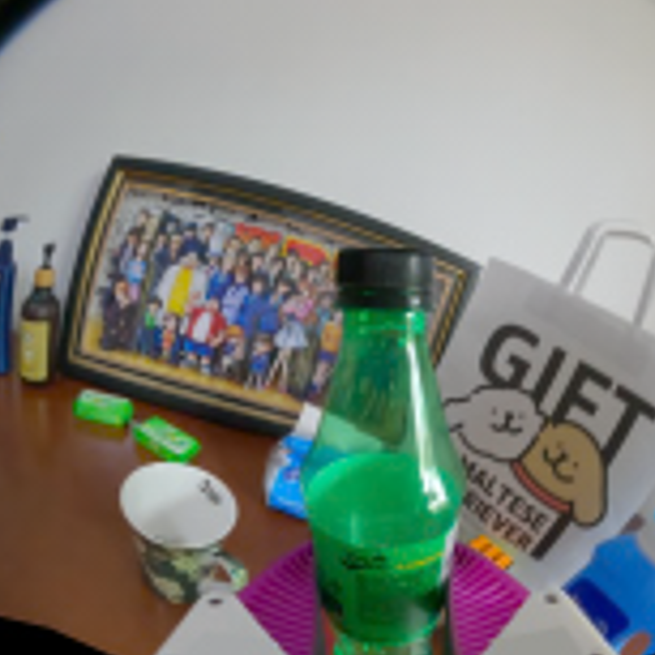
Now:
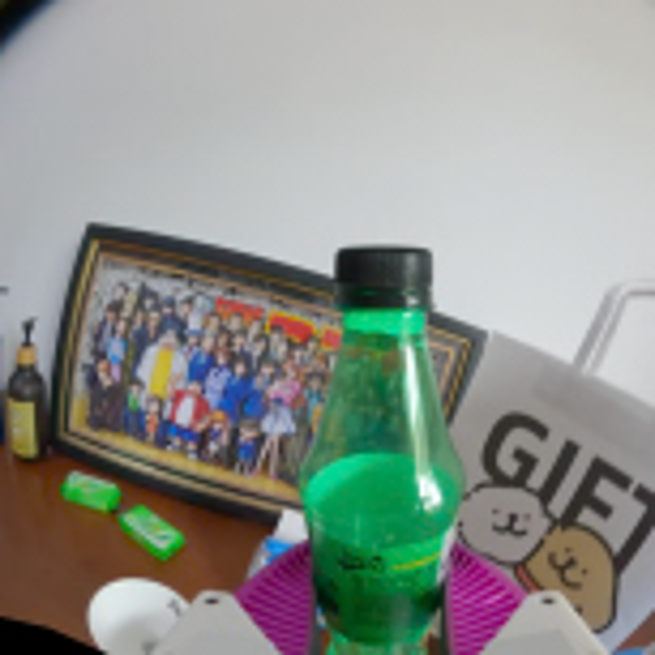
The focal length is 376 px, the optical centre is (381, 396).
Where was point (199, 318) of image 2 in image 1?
[220, 241]
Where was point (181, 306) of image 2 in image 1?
[203, 230]
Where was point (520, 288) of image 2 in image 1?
[510, 233]
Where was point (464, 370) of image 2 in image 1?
[460, 297]
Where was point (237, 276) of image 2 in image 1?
[258, 203]
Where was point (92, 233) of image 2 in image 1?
[117, 163]
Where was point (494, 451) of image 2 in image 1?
[491, 359]
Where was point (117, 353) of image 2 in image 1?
[137, 274]
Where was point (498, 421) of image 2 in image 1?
[494, 332]
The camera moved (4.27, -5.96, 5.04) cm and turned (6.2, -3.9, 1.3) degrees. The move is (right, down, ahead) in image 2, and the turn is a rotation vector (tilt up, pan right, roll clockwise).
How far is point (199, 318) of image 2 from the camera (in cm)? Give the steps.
In image 1: (220, 241)
Lens distortion: too large to triangulate
Depth by eye ≈ 45.3 cm
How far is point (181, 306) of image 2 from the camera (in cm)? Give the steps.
In image 1: (203, 230)
Lens distortion: too large to triangulate
Depth by eye ≈ 44.6 cm
